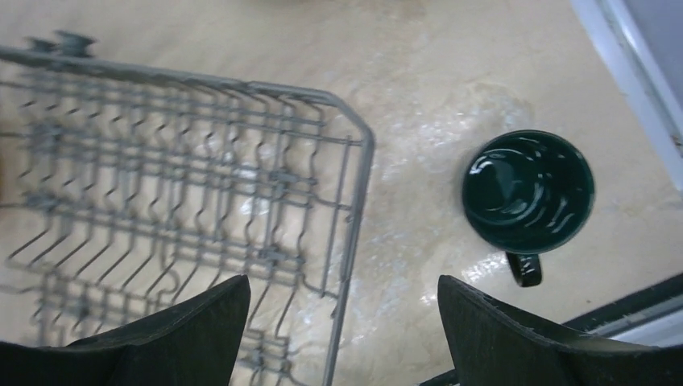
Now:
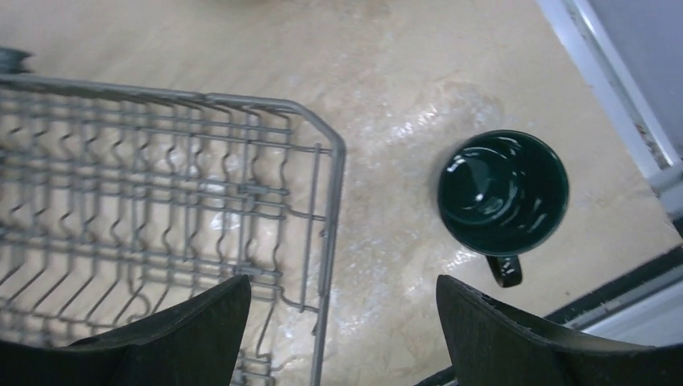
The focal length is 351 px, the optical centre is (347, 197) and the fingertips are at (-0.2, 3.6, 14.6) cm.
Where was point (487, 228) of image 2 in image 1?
[511, 229]
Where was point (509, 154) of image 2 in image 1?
[535, 156]
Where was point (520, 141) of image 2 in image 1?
[546, 142]
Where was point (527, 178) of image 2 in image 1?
[552, 179]
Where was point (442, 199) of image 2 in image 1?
[466, 197]
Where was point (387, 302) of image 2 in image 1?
[405, 296]
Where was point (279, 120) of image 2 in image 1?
[312, 112]
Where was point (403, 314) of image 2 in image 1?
[420, 309]
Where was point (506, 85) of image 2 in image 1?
[537, 89]
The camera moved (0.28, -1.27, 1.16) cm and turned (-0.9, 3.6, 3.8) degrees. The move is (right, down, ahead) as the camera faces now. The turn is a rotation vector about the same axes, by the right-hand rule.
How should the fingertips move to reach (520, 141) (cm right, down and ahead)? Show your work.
Same point in image 1: (546, 142)
Lens distortion: small
Without the rotation = (546, 142) rotated by (0.9, -3.6, -3.8) degrees = (514, 126)
Parallax in y = 126 − 141 = -15 px
Pixels from centre = 126 − 197 = -71 px
Depth = (focal length × move down − pixels from centre × move ahead) / parallax = (351 × (-1.27) − (-71) × 1.16) / (-15) = (-445.77 − (-82.36)) / (-15) = -363.41 / (-15) = 24.2 cm
Right of the camera = (x − centre x) × depth / focal length = (520 − 347) × 24.2 / 351 = 11.9 cm
Down from the camera = (y − centre y) × depth / focal length = (141 − 197) × 24.2 / 351 = -3.9 cm
Offset = (right, down, depth) − fingertips = (11.9, -3.9, 24.2) − (-0.2, 3.6, 14.6) = (12.1, -7.5, 9.6) cm
Is that point where the fingertips would close? no
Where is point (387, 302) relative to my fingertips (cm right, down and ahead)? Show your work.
Same point in image 1: (405, 296)
Lens distortion: small
Without the rotation = (405, 296) rotated by (0.9, -3.6, -3.8) degrees = (389, 286)
Parallax in y = 286 − 302 = -16 px
Pixels from centre = 286 − 197 = 89 px
Depth = (focal length × move down − pixels from centre × move ahead) / parallax = (351 × (-1.27) − 89 × 1.16) / (-16) = (-445.77 − 103.24) / (-16) = -549.01 / (-16) = 34.3 cm
Right of the camera = (x − centre x) × depth / focal length = (387 − 347) × 34.3 / 351 = 3.9 cm
Down from the camera = (y − centre y) × depth / focal length = (302 − 197) × 34.3 / 351 = 10.3 cm
Offset = (right, down, depth) − fingertips = (3.9, 10.3, 34.3) − (-0.2, 3.6, 14.6) = (4.1, 6.7, 19.7) cm
Is that point where the fingertips would close? no
